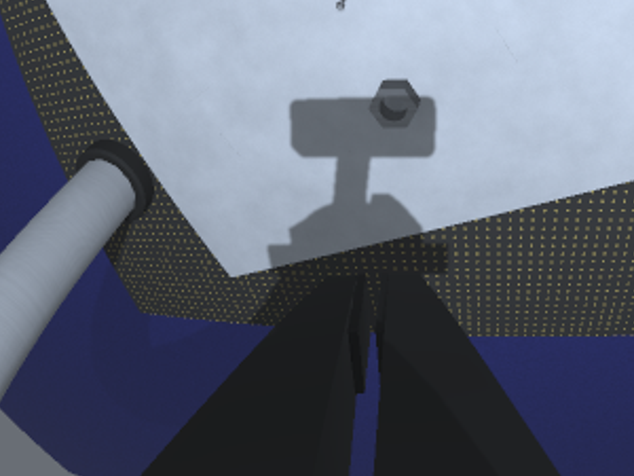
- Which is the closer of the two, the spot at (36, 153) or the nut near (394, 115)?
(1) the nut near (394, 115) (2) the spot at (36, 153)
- 1
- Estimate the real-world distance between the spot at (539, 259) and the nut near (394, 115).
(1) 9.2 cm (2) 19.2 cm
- 2
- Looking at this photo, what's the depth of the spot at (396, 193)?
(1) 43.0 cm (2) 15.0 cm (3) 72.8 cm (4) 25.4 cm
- 1
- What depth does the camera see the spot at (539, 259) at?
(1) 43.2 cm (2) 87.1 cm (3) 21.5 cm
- 1
